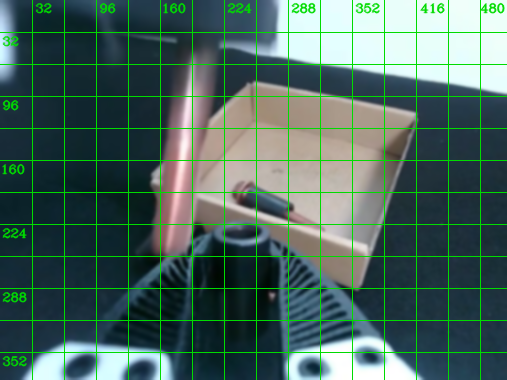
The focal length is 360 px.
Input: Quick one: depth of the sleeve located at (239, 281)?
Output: about 4.6 inches
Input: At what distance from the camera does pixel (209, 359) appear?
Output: about 7.8 inches
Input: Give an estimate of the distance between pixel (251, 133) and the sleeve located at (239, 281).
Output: about 9.6 inches
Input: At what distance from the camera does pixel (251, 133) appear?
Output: about 13.5 inches
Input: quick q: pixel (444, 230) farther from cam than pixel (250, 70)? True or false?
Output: false
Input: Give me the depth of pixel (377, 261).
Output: about 9.3 inches
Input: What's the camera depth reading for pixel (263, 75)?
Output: about 17.0 inches
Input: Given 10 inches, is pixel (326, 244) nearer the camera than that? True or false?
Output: true
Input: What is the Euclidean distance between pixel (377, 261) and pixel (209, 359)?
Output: about 4.8 inches
